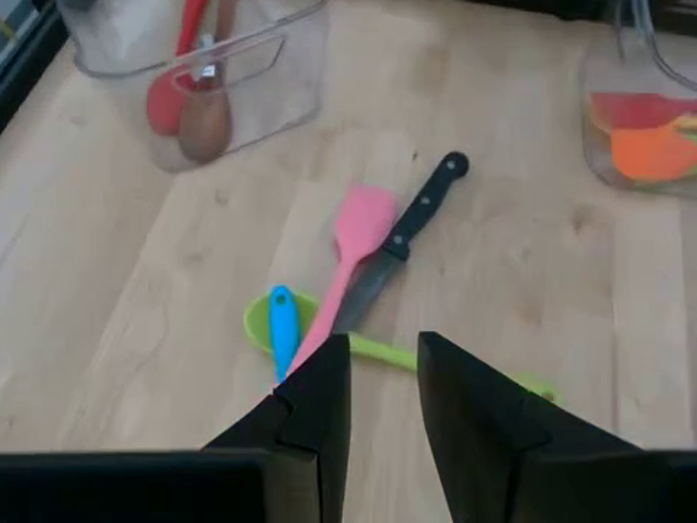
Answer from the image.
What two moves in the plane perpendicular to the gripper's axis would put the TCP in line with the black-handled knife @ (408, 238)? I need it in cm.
3.8 to the right; 3.7 down

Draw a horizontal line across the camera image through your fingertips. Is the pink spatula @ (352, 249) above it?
yes

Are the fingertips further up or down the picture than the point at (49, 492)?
up

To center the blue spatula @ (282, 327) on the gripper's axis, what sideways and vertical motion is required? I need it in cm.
4.4 to the left; 7.9 down

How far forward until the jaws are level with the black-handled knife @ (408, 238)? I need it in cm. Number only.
21.2

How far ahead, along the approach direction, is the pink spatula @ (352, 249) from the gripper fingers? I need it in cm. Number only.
21.1

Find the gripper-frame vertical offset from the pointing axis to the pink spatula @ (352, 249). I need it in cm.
4.4 down

